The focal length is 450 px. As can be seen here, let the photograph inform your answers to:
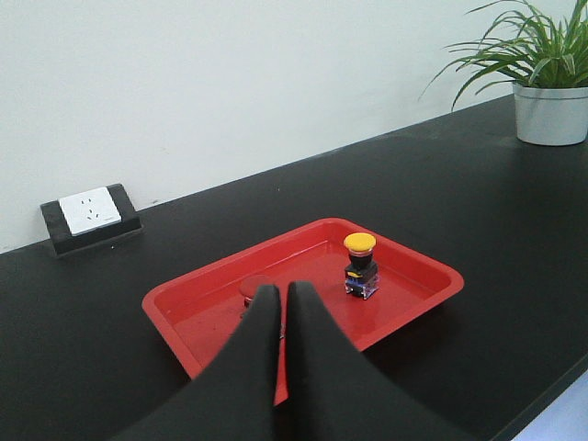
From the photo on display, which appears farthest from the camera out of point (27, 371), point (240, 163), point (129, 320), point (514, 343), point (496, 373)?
point (240, 163)

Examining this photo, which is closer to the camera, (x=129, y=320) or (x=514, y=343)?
(x=514, y=343)

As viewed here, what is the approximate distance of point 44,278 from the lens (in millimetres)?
714

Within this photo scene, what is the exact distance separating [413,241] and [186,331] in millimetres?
361

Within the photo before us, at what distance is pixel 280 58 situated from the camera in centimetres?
101.4

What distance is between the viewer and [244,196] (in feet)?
3.096

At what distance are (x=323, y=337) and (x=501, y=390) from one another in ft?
1.378

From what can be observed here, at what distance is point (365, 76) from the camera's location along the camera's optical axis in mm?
1171

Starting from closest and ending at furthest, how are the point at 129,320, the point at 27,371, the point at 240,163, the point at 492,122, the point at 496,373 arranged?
the point at 496,373, the point at 27,371, the point at 129,320, the point at 240,163, the point at 492,122

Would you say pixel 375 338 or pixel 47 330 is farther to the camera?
pixel 47 330

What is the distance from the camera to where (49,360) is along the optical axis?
0.535 metres

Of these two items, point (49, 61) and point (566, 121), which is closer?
point (49, 61)

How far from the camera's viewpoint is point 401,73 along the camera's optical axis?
4.066 ft

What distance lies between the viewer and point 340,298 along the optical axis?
57.8 cm

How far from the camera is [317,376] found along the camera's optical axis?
76 mm

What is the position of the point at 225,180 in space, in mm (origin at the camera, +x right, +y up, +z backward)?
(-137, 43, -1027)

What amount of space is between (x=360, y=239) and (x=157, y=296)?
0.265 meters

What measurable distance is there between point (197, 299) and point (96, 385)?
159mm

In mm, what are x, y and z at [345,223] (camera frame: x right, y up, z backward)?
(93, -37, -704)

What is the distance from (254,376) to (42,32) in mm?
843

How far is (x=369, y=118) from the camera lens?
122.2cm

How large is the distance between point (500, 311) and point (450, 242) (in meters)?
0.168

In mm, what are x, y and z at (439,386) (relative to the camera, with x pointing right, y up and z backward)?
(148, -180, -441)
